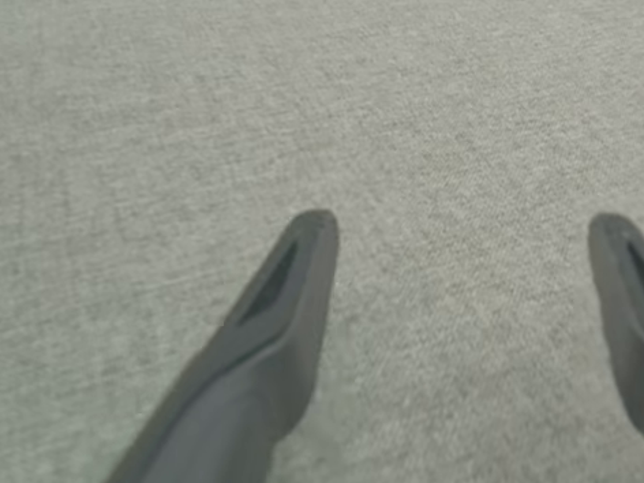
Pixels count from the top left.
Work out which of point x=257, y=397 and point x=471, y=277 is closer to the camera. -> Point x=257, y=397
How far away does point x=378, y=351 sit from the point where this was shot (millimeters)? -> About 121 millimeters
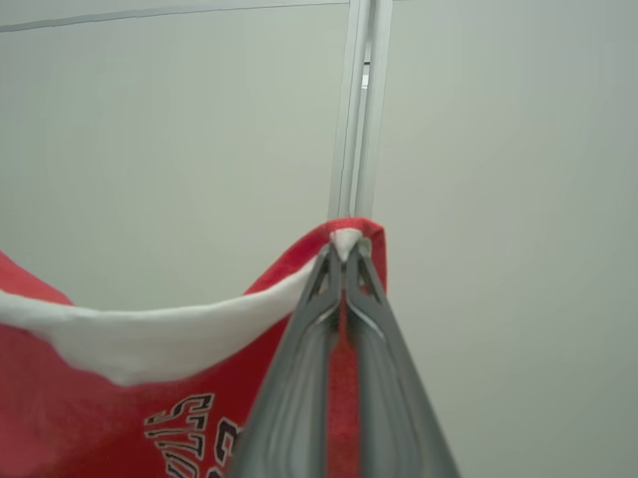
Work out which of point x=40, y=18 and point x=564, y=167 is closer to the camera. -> Point x=564, y=167
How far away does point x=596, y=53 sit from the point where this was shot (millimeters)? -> About 500 millimeters
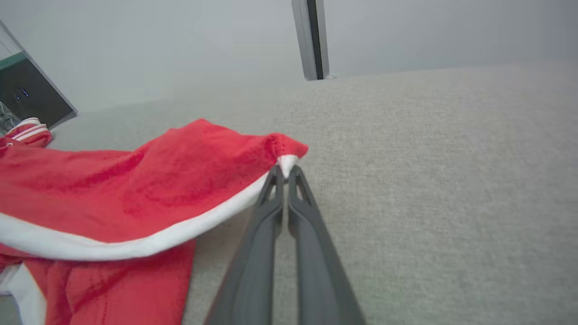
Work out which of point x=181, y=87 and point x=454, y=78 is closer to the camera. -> Point x=454, y=78
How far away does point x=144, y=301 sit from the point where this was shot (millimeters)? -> About 120 millimeters
